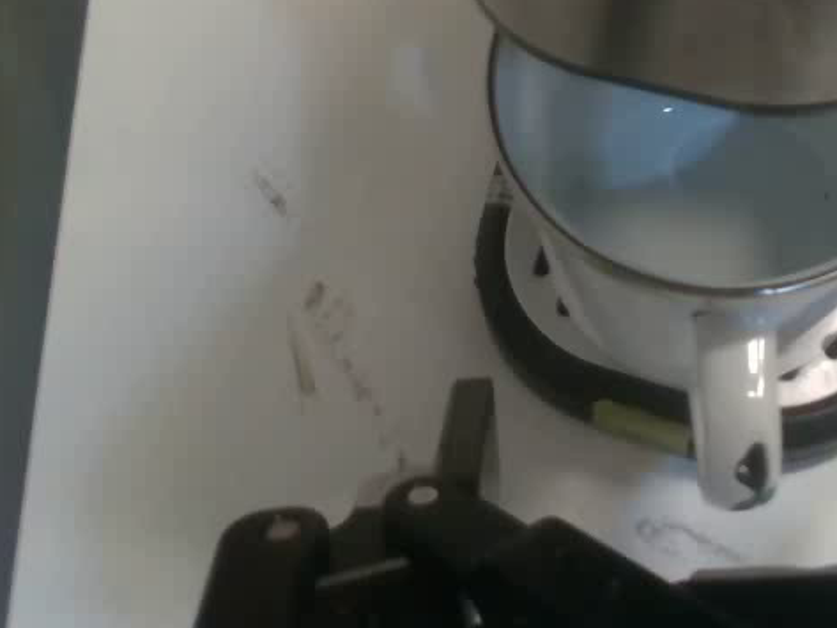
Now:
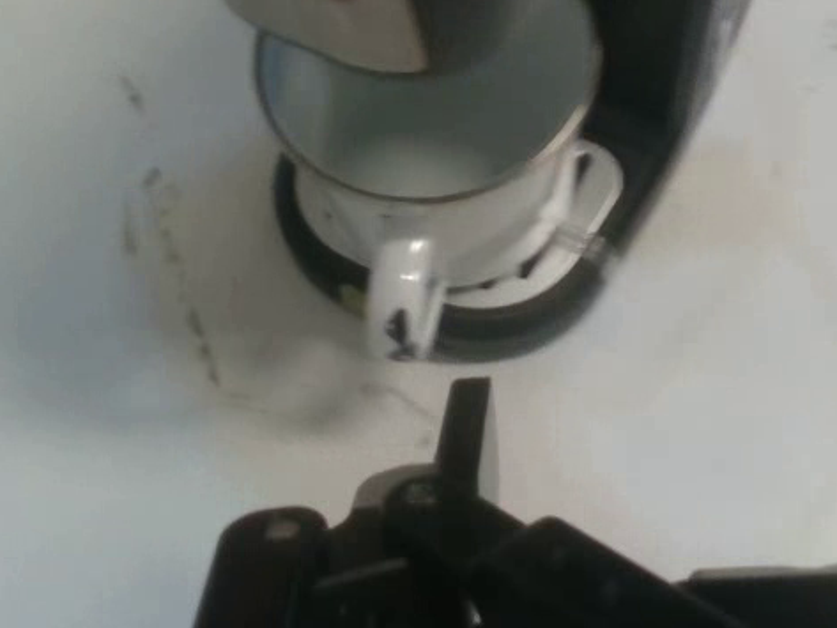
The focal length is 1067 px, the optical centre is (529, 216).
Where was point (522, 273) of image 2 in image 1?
[832, 352]
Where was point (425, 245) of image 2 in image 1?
[763, 350]
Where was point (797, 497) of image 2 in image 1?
out of view
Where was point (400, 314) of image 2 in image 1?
[756, 450]
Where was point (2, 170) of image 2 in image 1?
[132, 314]
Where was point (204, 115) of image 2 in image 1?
[365, 207]
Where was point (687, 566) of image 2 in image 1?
out of view
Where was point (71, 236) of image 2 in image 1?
[231, 383]
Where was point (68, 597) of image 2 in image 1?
out of view
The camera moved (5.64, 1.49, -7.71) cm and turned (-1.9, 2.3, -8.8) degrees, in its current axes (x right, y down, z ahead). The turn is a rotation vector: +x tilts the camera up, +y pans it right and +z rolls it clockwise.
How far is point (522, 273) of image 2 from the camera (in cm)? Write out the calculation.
Same point in image 1: (832, 352)
Lens distortion: small
Corrected for the turn = (832, 352) rotated by (1.9, -2.3, 8.8) degrees = (764, 356)
Parallax in x = 764 - 522 = 242 px
Pixels from centre = 764 - 529 = 235 px
Depth = (focal length * move right - pixels from centre * move ahead) / parallax = (1067 * 5.64 - 235 * (-7.71)) / 242 = (6017.88 - (-1811.85)) / 242 = 7829.73 / 242 = 32.4 cm
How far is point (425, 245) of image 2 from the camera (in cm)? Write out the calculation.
Same point in image 1: (763, 350)
Lens distortion: small
Corrected for the turn = (763, 350) rotated by (1.9, -2.3, 8.8) degrees = (698, 344)
Parallax in x = 698 - 425 = 273 px
Pixels from centre = 698 - 529 = 169 px
Depth = (focal length * move right - pixels from centre * move ahead) / parallax = (1067 * 5.64 - 169 * (-7.71)) / 273 = (6017.88 - (-1302.99)) / 273 = 7320.87 / 273 = 26.8 cm
